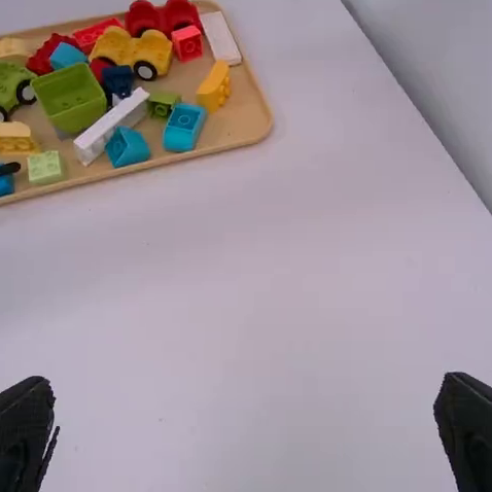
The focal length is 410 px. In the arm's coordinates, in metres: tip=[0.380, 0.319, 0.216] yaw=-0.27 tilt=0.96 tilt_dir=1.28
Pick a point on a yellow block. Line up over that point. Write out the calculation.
Yellow block: pixel (213, 93)
Going straight down, the gripper lands at: (241, 450)
Offset right in the picture ≈ -0.030 m
Offset up in the picture ≈ 0.357 m
Picture right, in the arm's axes = (cos(yaw), sin(yaw)) = (cos(-0.27), sin(-0.27)) = (0.964, -0.267)
Picture up, in the arm's axes = (-sin(yaw), cos(yaw)) = (0.267, 0.964)
Move = offset right × picture right + offset up × picture up = -0.030 × (0.964, -0.267) + 0.357 × (0.267, 0.964) = (0.066, 0.352) m
Goal = tip + move = (0.380, 0.319) + (0.066, 0.352) = (0.446, 0.671) m
Distance to move = √(0.066² + 0.352²) = 0.358 m
Lined up already (within 0.02 m)? 0.358 ≥ 0.02, so no
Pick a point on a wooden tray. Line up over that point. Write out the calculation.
Wooden tray: pixel (245, 120)
Going straight down, the gripper lands at: (241, 450)
Offset right in the picture ≈ 0.005 m
Offset up in the picture ≈ 0.344 m
Picture right, in the arm's axes = (cos(yaw), sin(yaw)) = (cos(-0.27), sin(-0.27)) = (0.964, -0.267)
Picture up, in the arm's axes = (-sin(yaw), cos(yaw)) = (0.267, 0.964)
Move = offset right × picture right + offset up × picture up = 0.005 × (0.964, -0.267) + 0.344 × (0.267, 0.964) = (0.097, 0.330) m
Goal = tip + move = (0.380, 0.319) + (0.097, 0.330) = (0.477, 0.649) m
Distance to move = √(0.097² + 0.330²) = 0.344 m
Lined up already (within 0.02 m)? 0.344 ≥ 0.02, so no
